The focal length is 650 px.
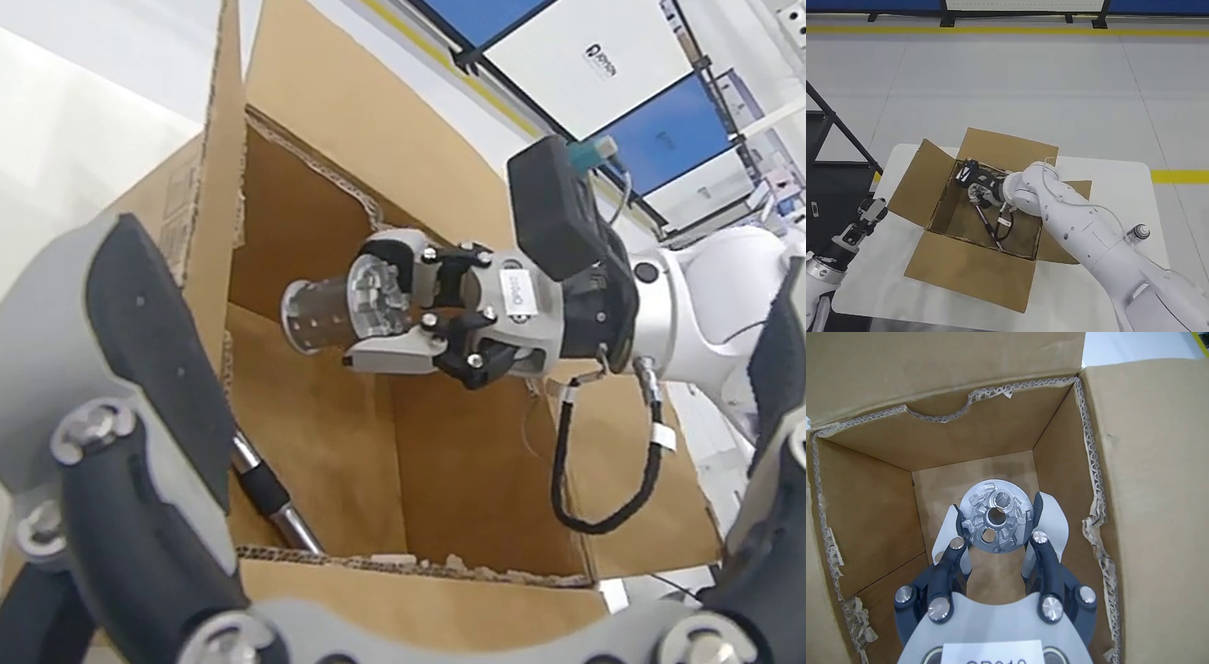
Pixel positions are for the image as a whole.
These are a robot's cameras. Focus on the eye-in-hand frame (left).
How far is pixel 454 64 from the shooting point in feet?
10.463

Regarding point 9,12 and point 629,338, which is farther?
point 9,12

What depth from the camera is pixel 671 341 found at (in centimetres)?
35.6

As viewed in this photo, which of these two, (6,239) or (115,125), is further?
(115,125)

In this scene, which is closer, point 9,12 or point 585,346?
point 585,346

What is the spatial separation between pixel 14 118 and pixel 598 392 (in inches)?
18.47

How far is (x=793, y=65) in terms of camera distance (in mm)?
5869

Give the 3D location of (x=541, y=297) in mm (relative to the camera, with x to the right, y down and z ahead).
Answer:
(79, -19, 365)

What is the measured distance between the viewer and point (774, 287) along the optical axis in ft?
1.156

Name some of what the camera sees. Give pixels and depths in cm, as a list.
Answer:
- disc [325,314]: 38.2 cm

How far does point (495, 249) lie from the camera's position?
55.2 centimetres

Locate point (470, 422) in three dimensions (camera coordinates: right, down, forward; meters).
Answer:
(0.057, 0.074, 0.551)

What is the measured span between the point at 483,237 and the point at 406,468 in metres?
0.211

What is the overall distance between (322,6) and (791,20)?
5811 mm

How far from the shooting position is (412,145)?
1.584 feet

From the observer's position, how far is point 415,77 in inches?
105.54

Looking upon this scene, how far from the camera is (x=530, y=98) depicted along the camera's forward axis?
367.0cm

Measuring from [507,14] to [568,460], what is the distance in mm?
3049
